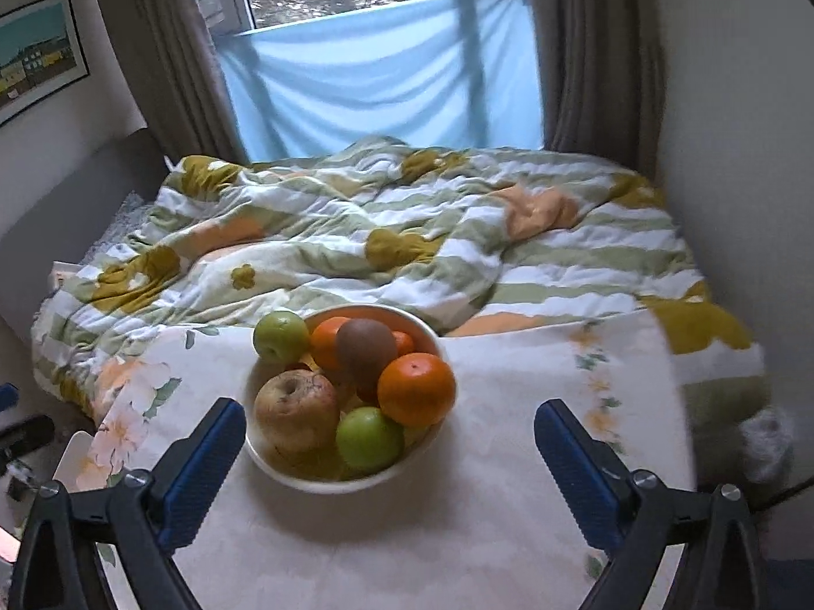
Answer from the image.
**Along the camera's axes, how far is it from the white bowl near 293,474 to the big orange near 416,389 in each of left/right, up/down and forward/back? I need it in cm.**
9.8 centimeters to the right, 8.1 centimeters up, 1.8 centimeters back

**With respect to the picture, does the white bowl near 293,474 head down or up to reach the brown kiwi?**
up

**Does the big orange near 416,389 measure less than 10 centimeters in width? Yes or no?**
yes

